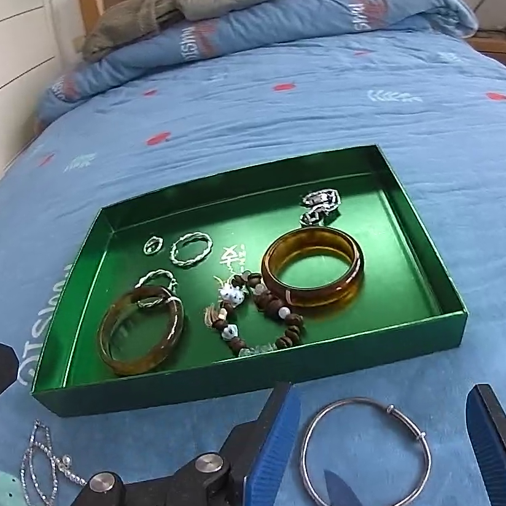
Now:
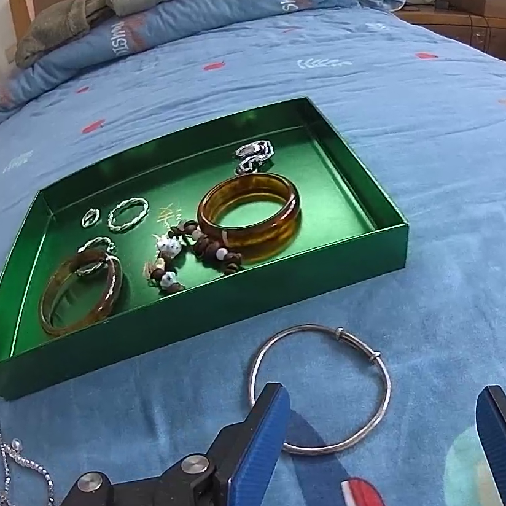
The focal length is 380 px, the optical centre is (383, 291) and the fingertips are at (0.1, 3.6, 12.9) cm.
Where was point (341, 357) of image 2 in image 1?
[389, 433]
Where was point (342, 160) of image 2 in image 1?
[407, 218]
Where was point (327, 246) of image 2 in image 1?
[388, 331]
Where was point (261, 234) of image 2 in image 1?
[324, 298]
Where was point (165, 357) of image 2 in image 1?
[221, 408]
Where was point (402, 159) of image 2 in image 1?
[466, 223]
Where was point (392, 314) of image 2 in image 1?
[440, 395]
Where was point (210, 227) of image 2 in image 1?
[274, 283]
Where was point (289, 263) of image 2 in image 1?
[349, 340]
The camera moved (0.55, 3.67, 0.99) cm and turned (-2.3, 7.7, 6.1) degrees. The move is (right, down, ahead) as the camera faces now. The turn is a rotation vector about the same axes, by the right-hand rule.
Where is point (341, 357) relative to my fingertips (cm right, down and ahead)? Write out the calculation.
Match in image 1: (389, 433)
Lens distortion: too large to triangulate
Depth by eye ≈ 19.1 cm
Right of the camera = (x - centre x) * depth / focal length = (341 - 383) * 19.1 / 380 = -2.1 cm
Down from the camera = (y - centre y) * depth / focal length = (357 - 291) * 19.1 / 380 = 3.3 cm
From the fingertips = (right, down, depth) - fingertips = (-2.1, 3.3, 19.1) - (0.1, 3.6, 12.9) = (-2.2, -0.3, 6.2) cm
Is that point where the fingertips would close? no
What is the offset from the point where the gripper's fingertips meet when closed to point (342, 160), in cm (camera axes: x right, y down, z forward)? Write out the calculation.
Match in image 1: (407, 218)
Lens distortion: too large to triangulate
Depth by eye ≈ 27.8 cm
Right of the camera ≈ -3.1 cm
Down from the camera ≈ -10.1 cm
From the fingertips = (right, down, depth) - fingertips = (-3.1, -10.1, 27.8) - (0.1, 3.6, 12.9) = (-3.2, -13.7, 14.9) cm
Is that point where the fingertips would close? no
